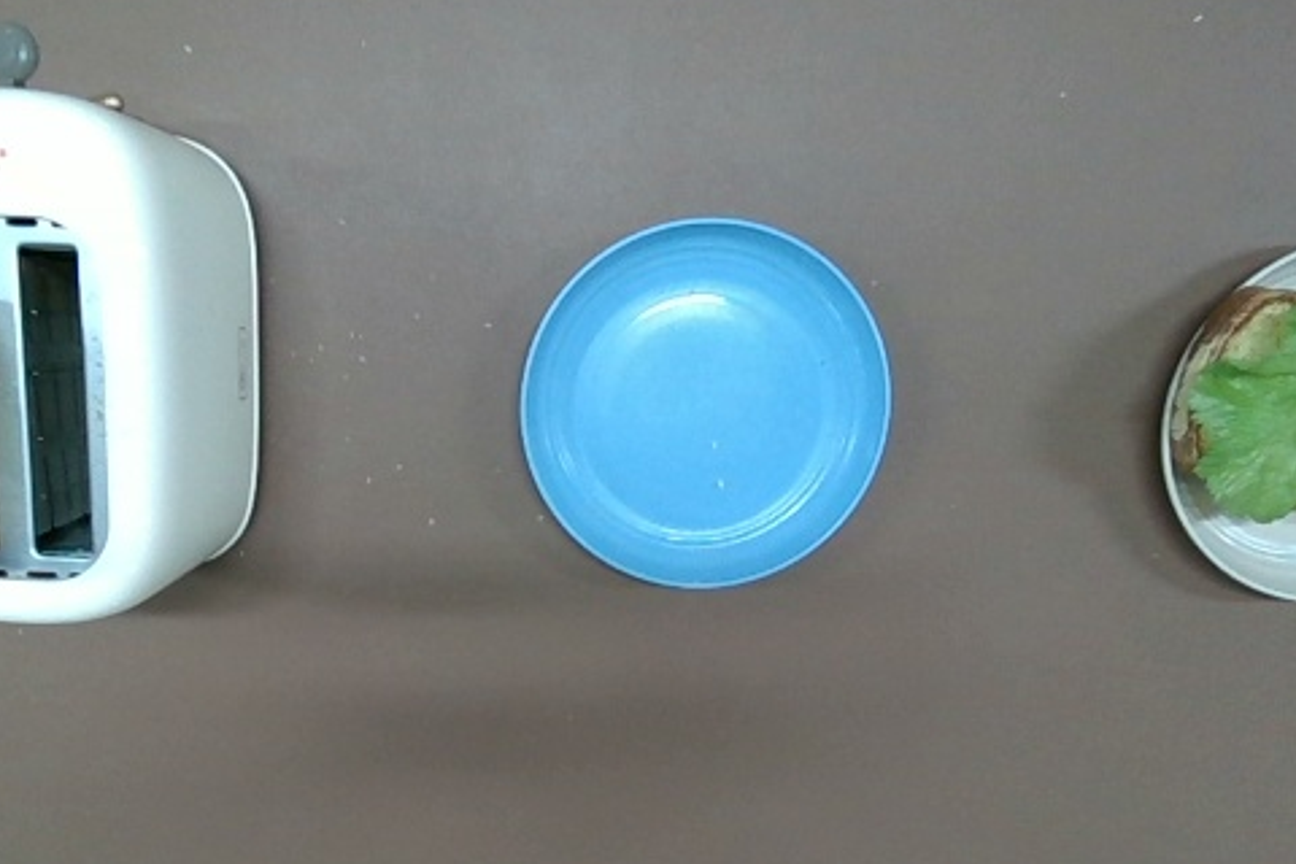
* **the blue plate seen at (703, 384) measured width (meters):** 0.20
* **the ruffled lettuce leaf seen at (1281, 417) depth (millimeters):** 525
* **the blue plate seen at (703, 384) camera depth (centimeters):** 58
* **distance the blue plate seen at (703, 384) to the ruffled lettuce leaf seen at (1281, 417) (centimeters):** 29
